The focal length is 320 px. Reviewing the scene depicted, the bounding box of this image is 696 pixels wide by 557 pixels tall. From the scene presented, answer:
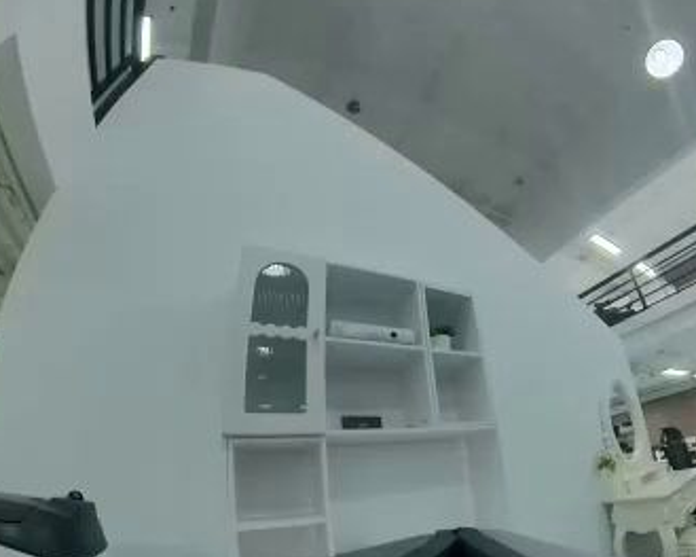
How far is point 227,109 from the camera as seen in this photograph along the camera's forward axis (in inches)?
81.47

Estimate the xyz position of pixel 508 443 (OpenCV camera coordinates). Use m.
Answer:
(0.763, 0.796, 1.275)

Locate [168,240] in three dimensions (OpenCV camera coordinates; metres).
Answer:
(-0.773, -0.186, 1.416)

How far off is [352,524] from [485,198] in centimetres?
471.3

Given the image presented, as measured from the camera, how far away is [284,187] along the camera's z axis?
180.3 centimetres

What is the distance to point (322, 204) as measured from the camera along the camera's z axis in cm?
181.5

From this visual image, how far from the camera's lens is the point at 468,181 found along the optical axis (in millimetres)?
4477

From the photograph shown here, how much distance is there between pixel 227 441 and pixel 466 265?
64.81 inches

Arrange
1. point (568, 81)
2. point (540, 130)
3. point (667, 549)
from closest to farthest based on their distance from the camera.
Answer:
point (667, 549), point (568, 81), point (540, 130)

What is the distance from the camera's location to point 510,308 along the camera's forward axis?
186.9 centimetres

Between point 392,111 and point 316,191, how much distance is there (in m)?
2.717

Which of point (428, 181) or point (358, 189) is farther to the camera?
point (428, 181)

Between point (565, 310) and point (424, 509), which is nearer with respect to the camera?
point (424, 509)

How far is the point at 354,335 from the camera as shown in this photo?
44.43 inches

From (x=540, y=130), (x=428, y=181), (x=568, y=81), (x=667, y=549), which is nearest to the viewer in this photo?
(x=667, y=549)

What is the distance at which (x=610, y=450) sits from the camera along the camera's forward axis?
1.375 m

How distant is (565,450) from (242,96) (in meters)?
3.051

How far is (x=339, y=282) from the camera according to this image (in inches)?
53.54

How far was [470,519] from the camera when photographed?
3.367 feet

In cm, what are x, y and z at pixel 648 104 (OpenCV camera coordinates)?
(338.2, -247.7, 279.0)

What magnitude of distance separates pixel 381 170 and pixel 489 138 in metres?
2.583

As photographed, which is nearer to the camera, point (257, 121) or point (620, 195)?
point (257, 121)

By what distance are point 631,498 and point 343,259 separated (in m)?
2.129
